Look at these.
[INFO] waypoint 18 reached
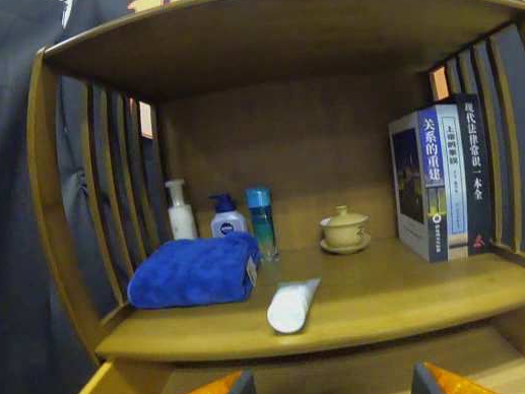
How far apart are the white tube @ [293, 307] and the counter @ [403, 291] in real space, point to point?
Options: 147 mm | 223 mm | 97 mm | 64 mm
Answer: 147 mm
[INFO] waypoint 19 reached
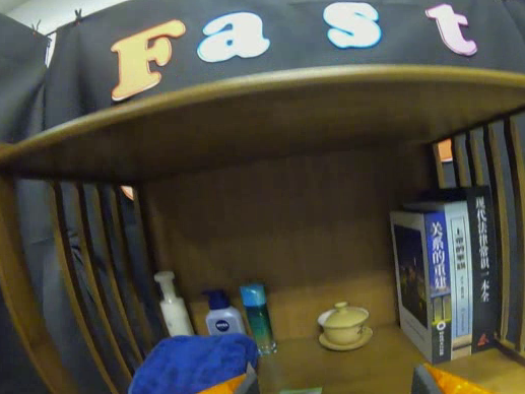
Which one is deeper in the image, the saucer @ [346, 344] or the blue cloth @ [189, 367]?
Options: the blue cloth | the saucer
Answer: the saucer
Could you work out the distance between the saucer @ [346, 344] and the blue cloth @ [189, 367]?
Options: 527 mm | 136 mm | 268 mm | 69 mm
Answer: 268 mm
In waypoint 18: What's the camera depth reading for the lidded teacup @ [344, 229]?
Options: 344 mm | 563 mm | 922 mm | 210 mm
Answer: 563 mm
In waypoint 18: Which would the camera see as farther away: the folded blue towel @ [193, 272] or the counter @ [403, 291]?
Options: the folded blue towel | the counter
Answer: the folded blue towel
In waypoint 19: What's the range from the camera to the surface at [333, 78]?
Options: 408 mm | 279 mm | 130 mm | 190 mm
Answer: 279 mm
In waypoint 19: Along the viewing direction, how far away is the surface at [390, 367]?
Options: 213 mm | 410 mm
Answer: 410 mm
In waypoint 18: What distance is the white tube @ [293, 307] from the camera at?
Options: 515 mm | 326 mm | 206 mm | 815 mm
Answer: 326 mm
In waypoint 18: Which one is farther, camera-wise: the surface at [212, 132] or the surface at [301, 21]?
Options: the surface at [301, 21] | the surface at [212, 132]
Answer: the surface at [212, 132]
